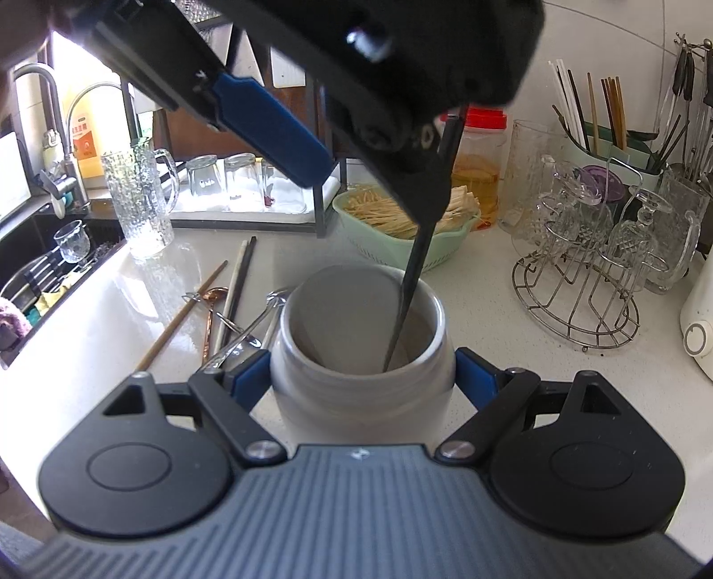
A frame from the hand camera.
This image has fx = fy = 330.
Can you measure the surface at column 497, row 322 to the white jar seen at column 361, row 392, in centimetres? About 23.7 centimetres, straight-line.
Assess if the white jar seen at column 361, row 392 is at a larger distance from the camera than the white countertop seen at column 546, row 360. No.
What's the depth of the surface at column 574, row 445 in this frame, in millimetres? Around 49 millimetres.
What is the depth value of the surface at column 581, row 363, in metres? Close to 0.244 metres.
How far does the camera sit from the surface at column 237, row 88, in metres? Around 0.086 metres.
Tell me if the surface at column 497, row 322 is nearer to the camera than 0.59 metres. Yes.
